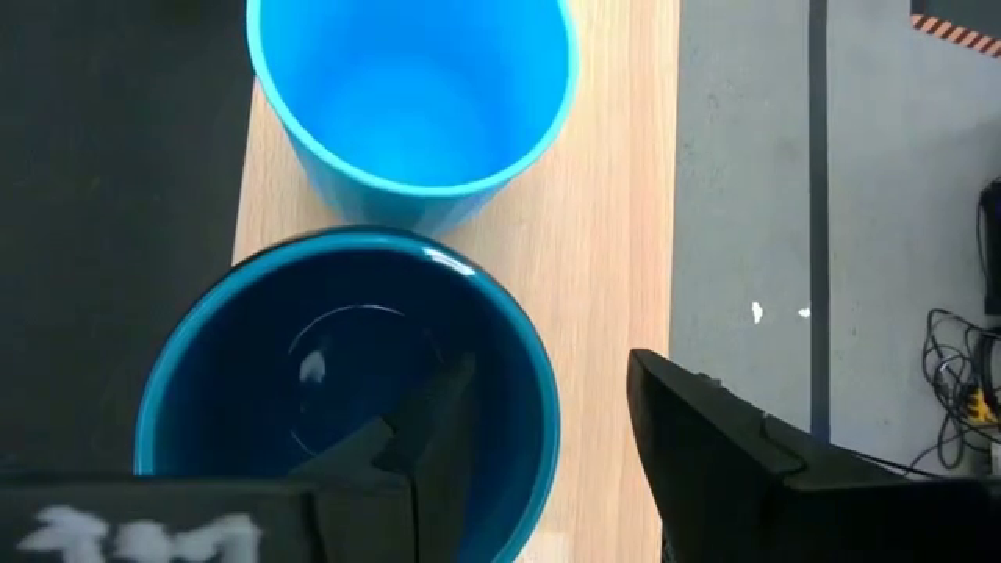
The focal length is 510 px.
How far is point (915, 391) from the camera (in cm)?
156.3
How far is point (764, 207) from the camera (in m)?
1.47
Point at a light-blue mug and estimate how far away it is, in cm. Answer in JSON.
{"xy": [418, 88], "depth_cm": 20.7}
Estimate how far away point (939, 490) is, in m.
0.04
